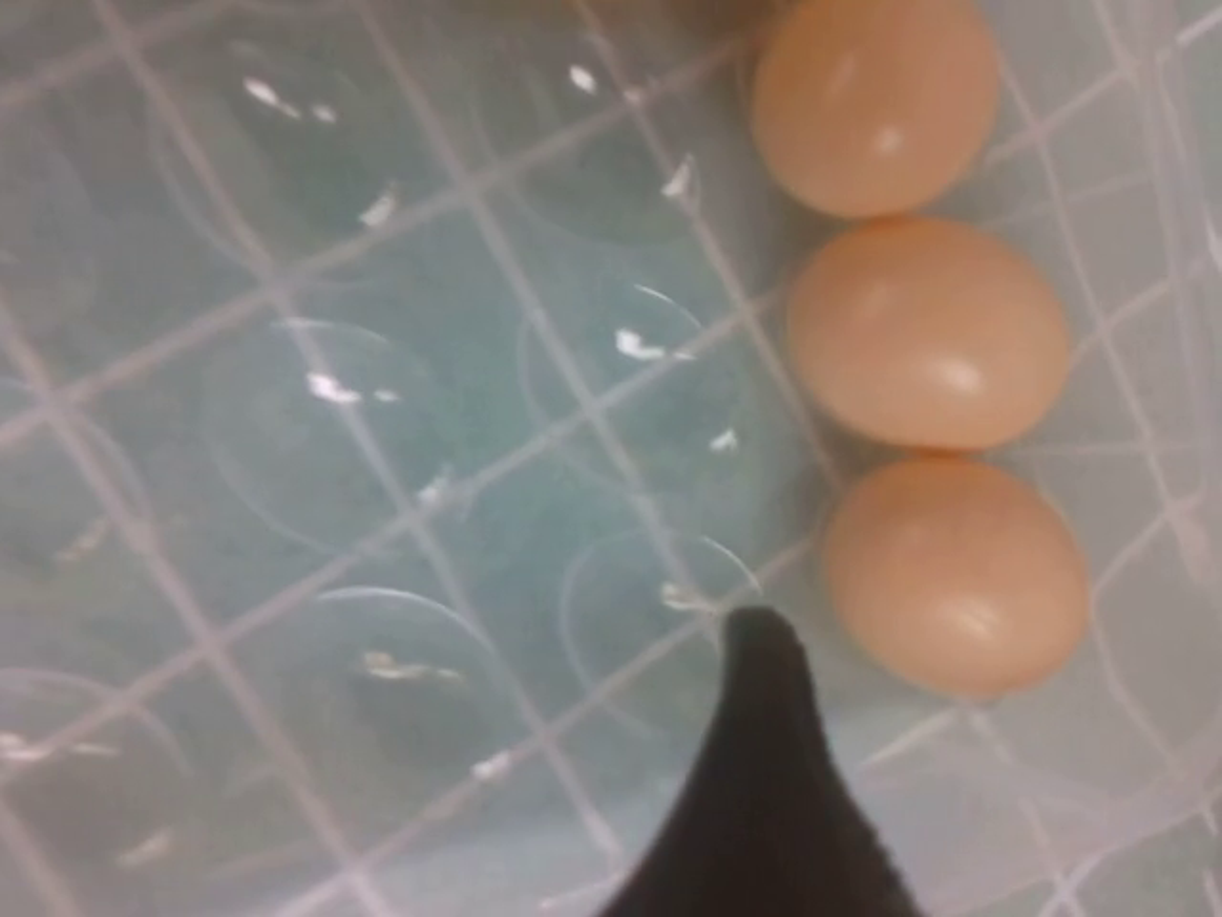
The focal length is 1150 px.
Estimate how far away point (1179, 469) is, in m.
0.27
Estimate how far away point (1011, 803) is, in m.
0.25
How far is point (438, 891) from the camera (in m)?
0.21
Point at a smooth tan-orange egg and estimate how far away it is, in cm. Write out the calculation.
Pixel: (957, 572)
Edges: (845, 502), (1070, 653)
Span in pixels = √((1070 - 845)² + (653 - 502)²) = 271 px
Actual span ≈ 4.8 cm
Distance = focal length × actual span / span in pixels = 1150 × 4.8 / 271 = 20.4 cm
